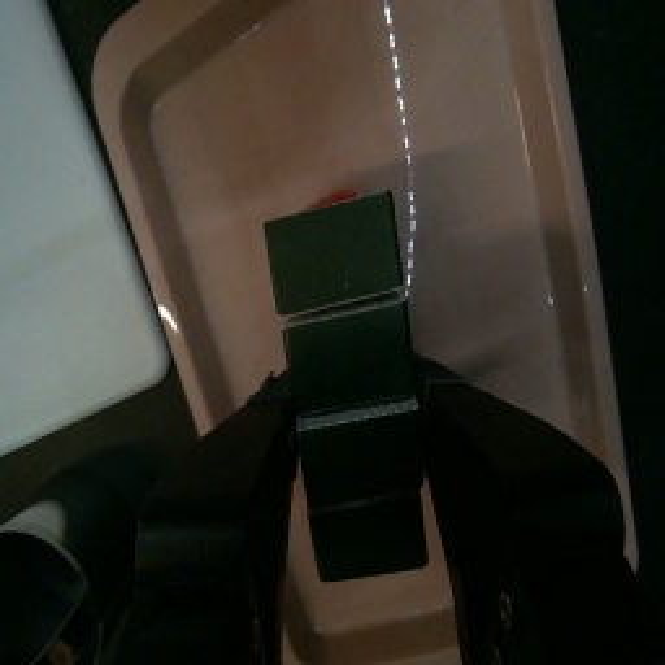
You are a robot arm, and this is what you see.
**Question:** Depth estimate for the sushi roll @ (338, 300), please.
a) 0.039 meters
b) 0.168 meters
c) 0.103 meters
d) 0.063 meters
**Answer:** c)

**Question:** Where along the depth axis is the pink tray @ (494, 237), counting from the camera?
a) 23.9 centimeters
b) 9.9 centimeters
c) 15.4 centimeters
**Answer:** c)

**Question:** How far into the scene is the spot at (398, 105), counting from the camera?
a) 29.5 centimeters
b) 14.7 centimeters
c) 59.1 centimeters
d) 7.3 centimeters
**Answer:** b)

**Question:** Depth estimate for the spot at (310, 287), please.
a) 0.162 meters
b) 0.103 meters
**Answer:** b)

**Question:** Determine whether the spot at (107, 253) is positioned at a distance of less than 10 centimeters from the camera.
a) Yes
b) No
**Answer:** b)

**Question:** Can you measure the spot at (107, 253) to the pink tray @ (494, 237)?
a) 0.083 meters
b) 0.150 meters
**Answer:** b)

